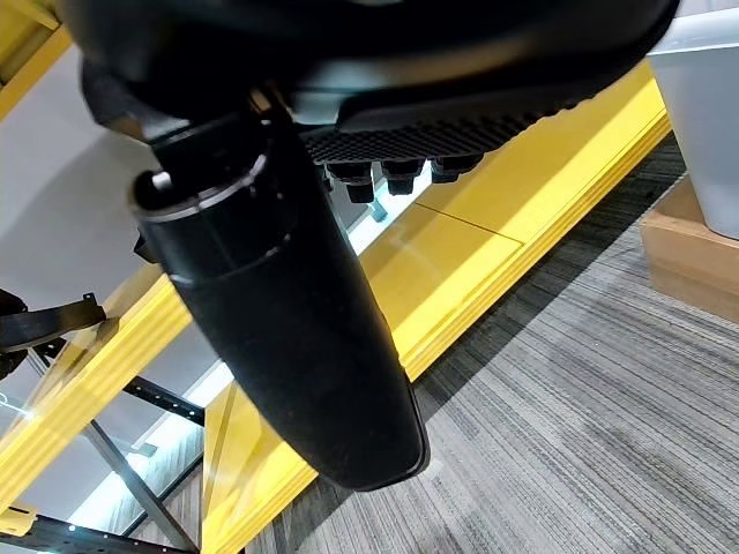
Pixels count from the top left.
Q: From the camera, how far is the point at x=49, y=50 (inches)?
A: 20.2in
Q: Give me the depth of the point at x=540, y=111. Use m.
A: 0.065m
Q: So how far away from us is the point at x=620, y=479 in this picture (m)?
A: 0.521m
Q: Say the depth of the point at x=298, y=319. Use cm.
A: 7.0cm
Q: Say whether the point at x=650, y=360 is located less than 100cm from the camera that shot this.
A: yes
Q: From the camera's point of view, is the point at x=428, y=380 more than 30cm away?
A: yes
